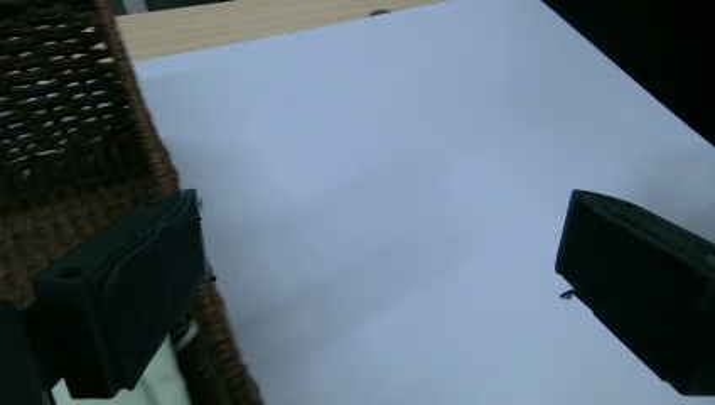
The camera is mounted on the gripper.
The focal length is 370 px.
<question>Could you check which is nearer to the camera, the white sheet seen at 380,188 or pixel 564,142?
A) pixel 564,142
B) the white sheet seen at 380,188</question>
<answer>B</answer>
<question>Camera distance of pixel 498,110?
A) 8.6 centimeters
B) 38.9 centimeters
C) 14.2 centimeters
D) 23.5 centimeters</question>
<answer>B</answer>
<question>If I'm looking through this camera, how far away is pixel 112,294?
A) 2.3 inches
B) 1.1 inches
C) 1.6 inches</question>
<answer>A</answer>
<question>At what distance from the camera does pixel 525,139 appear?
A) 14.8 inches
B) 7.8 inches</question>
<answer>A</answer>
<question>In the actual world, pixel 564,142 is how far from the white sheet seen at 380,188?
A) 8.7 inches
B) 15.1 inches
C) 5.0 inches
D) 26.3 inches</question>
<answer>A</answer>
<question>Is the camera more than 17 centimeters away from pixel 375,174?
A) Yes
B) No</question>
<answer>A</answer>
